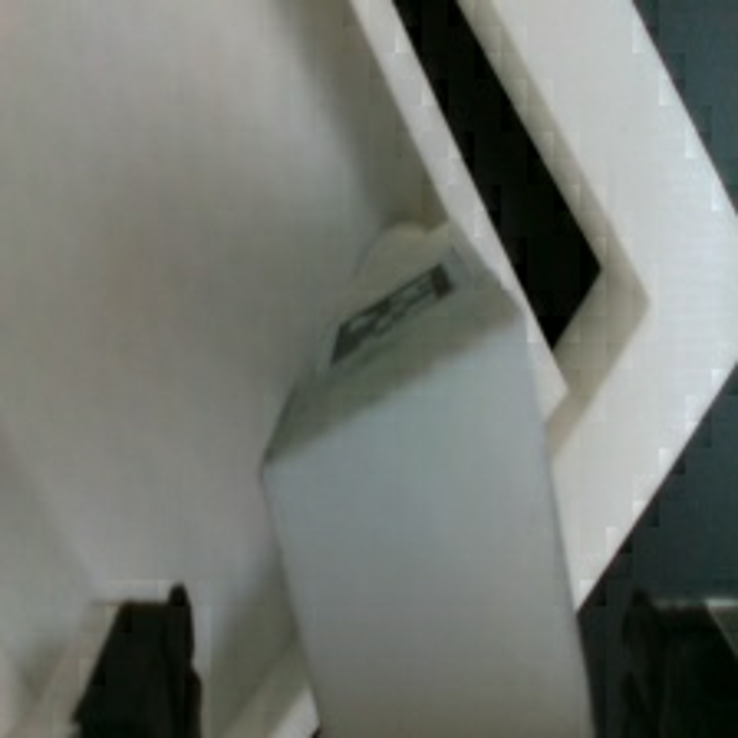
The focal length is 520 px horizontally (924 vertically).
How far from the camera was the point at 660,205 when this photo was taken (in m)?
0.113

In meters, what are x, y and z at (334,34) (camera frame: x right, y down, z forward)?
(-0.010, -0.048, 0.135)

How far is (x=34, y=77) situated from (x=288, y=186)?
6.9 cm

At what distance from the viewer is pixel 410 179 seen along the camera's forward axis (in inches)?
5.48

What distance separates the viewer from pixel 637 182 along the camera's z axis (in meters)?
0.113

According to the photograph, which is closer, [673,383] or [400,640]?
[400,640]

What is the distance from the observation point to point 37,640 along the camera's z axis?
0.161 m

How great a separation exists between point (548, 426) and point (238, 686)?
102mm

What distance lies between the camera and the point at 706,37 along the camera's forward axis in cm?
13.6

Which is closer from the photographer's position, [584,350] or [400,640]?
[400,640]

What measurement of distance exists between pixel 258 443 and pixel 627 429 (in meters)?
0.096

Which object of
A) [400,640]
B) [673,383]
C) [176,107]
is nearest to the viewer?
[400,640]

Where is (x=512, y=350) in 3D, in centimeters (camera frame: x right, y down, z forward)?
(1.6, -0.1, 6.0)

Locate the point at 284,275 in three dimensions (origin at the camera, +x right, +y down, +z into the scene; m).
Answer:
(-0.025, -0.014, 0.144)

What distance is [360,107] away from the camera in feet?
0.450

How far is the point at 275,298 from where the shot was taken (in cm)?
14.5

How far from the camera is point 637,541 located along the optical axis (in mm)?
154

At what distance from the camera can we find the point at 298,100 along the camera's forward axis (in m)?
0.138

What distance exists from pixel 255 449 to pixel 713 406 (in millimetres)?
131

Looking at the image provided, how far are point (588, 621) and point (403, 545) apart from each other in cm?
11.6

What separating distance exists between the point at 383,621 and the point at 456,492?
0.013m

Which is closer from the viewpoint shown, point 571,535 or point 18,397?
point 571,535

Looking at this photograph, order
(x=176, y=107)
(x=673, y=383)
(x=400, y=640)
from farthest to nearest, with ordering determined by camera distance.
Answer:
1. (x=176, y=107)
2. (x=673, y=383)
3. (x=400, y=640)
